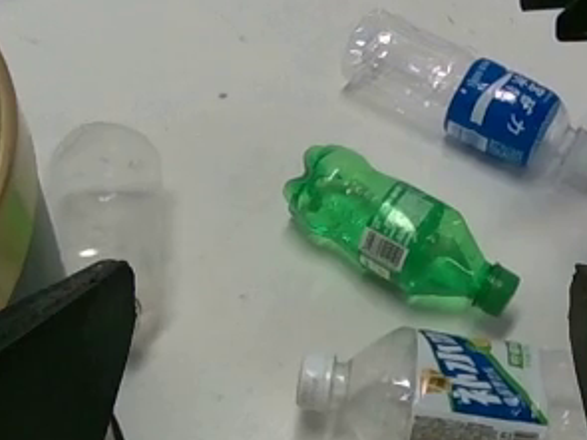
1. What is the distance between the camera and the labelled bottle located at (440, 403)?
395 mm
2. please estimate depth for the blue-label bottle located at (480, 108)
560 mm
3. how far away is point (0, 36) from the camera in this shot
647 mm
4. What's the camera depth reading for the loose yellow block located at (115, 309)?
I can't answer that: there isn't a loose yellow block in the photo.
